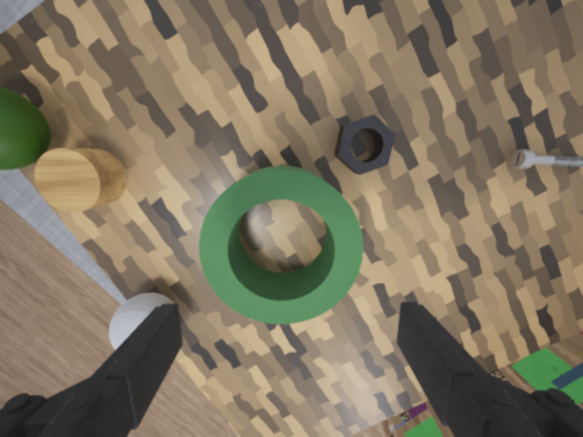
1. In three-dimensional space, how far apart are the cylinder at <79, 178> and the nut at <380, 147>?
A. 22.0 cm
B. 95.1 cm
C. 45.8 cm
A.
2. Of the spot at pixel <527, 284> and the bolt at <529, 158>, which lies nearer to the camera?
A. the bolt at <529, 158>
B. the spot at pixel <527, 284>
A.
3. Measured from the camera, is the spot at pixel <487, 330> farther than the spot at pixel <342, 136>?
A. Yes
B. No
A.
